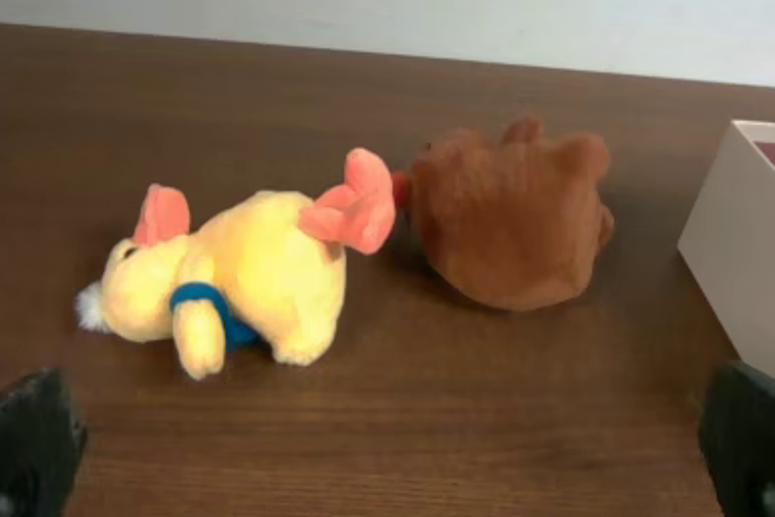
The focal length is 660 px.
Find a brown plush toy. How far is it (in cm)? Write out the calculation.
Pixel: (512, 220)
Edge pixels: (415, 232), (600, 202)
Span in the image = √((600 - 415)² + (232 - 202)²) = 187 px
True span ≈ 9.7 cm
Distance from the camera = focal length × true span / span in the image = 660 × 9.7 / 187 = 34.2 cm
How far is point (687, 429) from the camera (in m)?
0.300
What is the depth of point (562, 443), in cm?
28.7
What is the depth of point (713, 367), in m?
0.334
